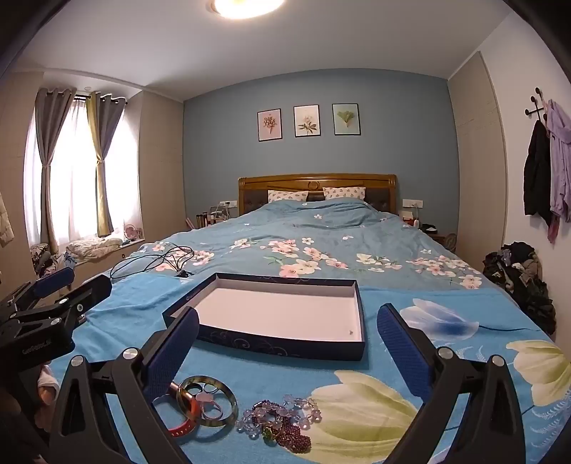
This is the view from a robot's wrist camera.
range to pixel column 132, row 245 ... 80.8 inches
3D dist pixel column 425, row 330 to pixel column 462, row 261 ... 29.4 inches
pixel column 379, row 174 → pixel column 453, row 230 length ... 45.6 inches
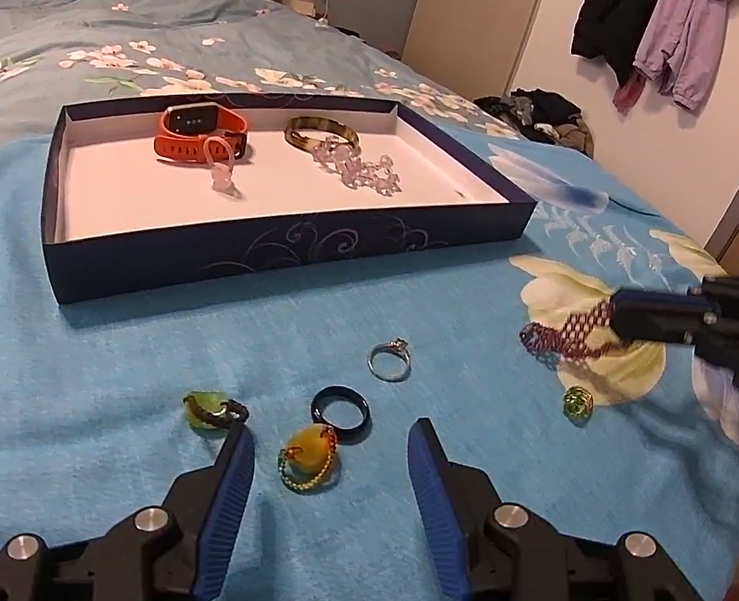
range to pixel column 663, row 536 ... 6.1 inches
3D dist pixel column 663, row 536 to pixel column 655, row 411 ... 3.2 inches
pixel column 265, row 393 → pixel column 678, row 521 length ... 8.1 inches
